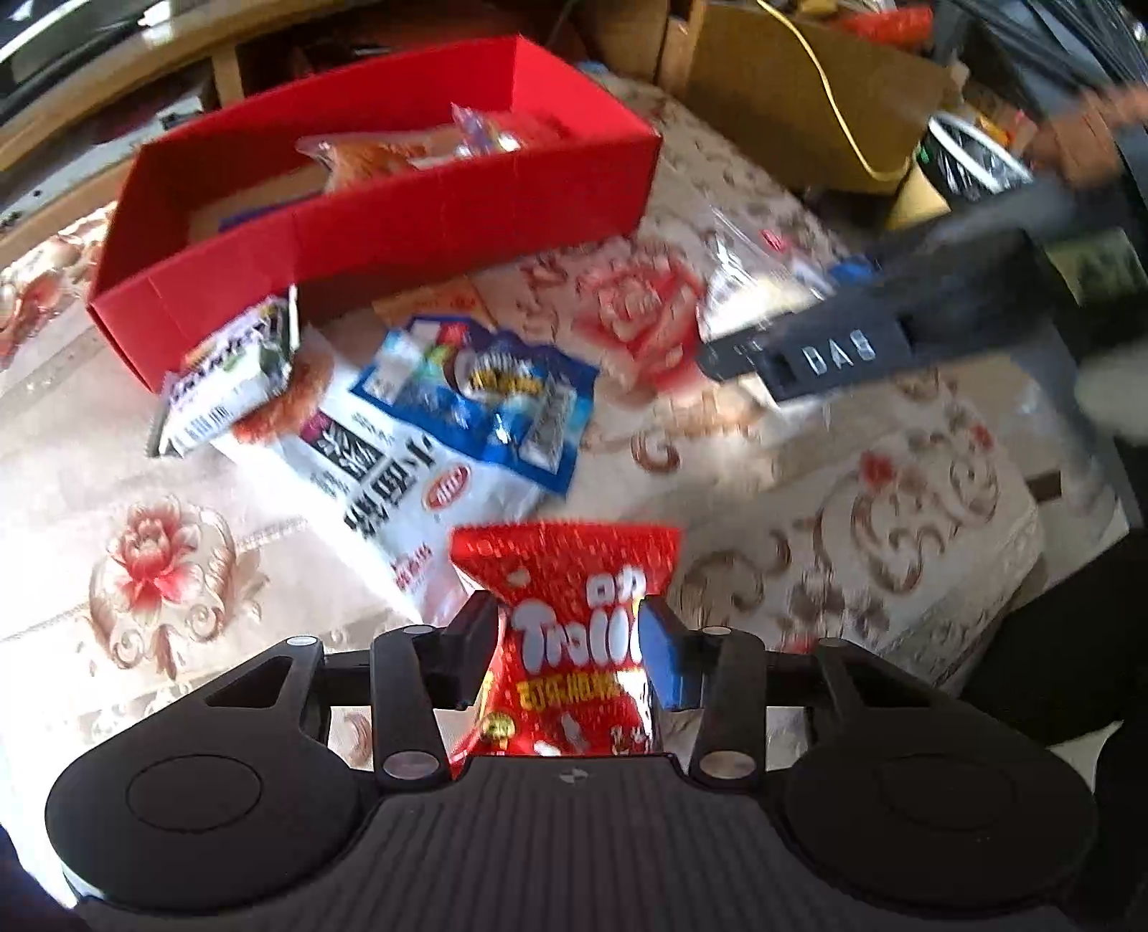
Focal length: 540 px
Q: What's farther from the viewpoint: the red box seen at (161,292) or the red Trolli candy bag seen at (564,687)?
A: The red box, I'd say.
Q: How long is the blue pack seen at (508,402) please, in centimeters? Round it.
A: Roughly 9 centimeters at its longest.
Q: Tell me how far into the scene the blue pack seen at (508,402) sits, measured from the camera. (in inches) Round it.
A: 8 inches from the camera.
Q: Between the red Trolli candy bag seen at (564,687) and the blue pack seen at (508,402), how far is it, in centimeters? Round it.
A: Around 11 centimeters.
